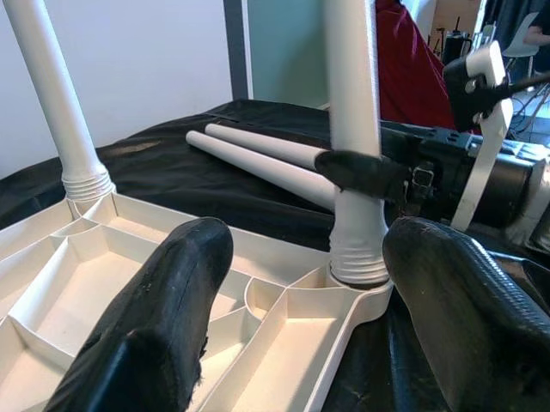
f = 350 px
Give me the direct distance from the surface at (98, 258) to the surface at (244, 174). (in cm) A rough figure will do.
28 cm
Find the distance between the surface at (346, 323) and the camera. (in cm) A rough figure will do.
24 cm
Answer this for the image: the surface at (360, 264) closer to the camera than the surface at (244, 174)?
yes
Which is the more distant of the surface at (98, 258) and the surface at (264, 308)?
the surface at (98, 258)
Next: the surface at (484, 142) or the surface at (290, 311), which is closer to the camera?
the surface at (484, 142)
